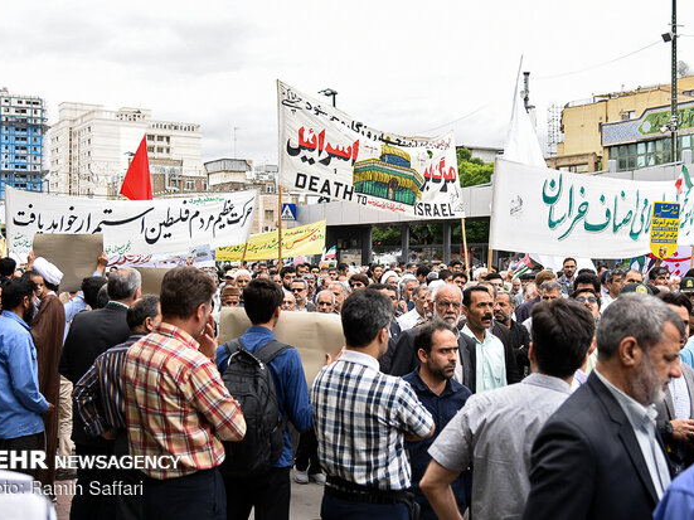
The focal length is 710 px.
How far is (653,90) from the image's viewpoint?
59001 millimetres

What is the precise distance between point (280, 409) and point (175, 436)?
78 cm

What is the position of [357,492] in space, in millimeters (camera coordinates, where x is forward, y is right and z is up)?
(3318, 47, -1092)

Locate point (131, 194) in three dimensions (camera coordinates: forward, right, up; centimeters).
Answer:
(1222, -374, 114)

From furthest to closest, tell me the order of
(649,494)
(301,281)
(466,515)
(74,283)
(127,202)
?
(127,202), (301,281), (74,283), (466,515), (649,494)

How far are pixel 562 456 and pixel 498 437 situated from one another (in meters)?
0.61

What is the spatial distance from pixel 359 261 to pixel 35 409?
3048 cm

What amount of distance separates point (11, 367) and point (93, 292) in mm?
1289

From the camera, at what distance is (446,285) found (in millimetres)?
5686

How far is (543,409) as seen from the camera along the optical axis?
2602 mm

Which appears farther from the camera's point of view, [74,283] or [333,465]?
[74,283]

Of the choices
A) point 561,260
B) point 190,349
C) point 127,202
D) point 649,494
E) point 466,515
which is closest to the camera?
point 649,494

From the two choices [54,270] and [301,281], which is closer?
[54,270]

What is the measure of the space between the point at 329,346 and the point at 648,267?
37.6ft

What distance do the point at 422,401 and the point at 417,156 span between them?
28.1ft

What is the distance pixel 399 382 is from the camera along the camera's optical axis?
3.31 m

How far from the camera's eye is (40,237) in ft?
23.3

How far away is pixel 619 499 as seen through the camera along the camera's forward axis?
6.74 ft

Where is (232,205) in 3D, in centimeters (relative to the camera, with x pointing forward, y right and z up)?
(1254, -204, 96)

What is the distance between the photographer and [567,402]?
222 cm

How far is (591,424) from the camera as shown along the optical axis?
209cm

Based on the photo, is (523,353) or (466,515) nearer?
(466,515)

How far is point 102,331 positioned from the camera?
478 centimetres
